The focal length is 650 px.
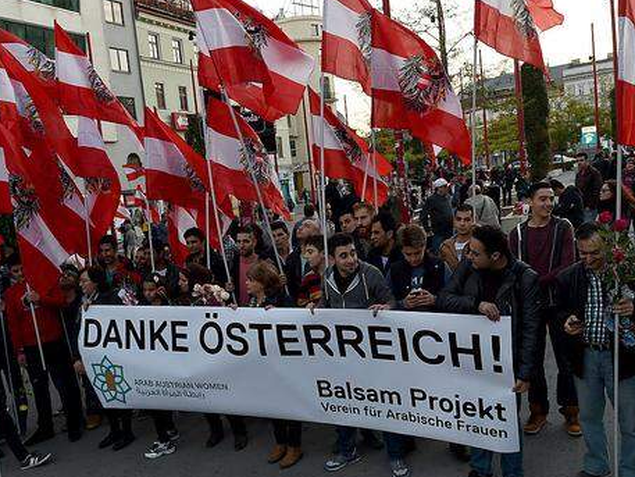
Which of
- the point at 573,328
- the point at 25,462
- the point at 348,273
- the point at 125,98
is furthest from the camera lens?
the point at 125,98

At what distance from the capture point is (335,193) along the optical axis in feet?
48.0

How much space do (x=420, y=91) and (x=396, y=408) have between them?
126 inches

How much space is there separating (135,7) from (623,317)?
42026mm

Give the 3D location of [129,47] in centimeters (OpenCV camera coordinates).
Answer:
(-1117, -1135, 3951)

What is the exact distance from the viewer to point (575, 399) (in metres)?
5.07

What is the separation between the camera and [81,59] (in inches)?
292

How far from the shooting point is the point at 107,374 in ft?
19.1

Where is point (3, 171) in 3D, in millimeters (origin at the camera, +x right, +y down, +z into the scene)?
(-3028, -643, 6434)

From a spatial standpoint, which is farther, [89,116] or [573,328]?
[89,116]

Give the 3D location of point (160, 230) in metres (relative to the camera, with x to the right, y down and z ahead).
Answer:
(-3.47, -0.18, 14.63)

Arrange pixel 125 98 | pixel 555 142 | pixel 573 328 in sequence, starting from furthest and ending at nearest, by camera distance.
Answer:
pixel 555 142 > pixel 125 98 > pixel 573 328

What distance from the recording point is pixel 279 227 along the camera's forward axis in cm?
836

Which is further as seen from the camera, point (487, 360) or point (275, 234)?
point (275, 234)

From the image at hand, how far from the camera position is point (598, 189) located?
1082 centimetres

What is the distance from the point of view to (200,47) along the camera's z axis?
683 cm

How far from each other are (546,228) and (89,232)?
5.01 metres

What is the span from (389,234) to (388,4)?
8364mm

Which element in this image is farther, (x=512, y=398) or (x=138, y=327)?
(x=138, y=327)

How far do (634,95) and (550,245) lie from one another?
1.41 m

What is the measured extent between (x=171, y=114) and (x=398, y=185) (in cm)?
3235

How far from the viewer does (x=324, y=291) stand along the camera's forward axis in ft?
16.6

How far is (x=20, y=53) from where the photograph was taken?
7.84m
